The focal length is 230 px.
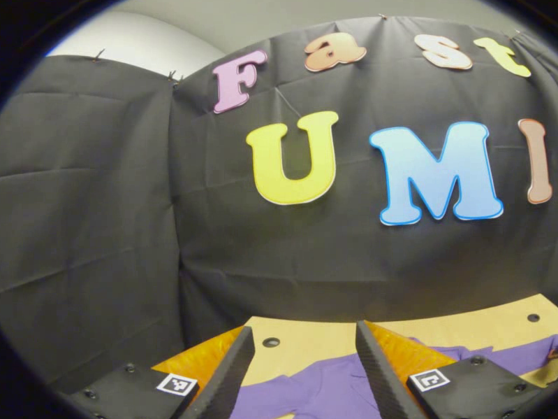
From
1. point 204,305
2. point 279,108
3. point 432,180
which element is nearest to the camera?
point 432,180

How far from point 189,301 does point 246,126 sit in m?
0.978

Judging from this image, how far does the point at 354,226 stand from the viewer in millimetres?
650

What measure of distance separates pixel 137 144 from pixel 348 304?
4.070 feet

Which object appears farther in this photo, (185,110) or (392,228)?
(185,110)

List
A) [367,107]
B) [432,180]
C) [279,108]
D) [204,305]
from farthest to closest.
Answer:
[204,305] > [279,108] > [367,107] > [432,180]

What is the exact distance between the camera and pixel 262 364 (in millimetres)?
488

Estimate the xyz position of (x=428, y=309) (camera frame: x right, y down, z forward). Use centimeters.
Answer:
(48.5, 36.7, 54.1)

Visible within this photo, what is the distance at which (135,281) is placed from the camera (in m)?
0.807

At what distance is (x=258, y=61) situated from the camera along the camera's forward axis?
857 mm

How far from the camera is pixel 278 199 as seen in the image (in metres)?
0.774

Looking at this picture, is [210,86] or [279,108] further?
[210,86]

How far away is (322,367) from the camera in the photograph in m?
0.431

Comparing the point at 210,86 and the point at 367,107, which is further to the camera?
the point at 210,86

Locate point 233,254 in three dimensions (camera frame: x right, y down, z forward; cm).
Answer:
(-18.2, 19.7, 85.2)

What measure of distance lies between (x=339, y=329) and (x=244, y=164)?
767 millimetres

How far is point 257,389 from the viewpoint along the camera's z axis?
14.96 inches

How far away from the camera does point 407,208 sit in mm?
573

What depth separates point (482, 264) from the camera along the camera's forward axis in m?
0.461

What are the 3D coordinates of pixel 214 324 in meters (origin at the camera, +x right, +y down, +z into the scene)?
(-0.341, 0.634, 0.943)

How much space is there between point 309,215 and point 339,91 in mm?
523

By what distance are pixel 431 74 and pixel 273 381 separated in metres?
1.182

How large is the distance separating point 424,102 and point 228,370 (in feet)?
2.714
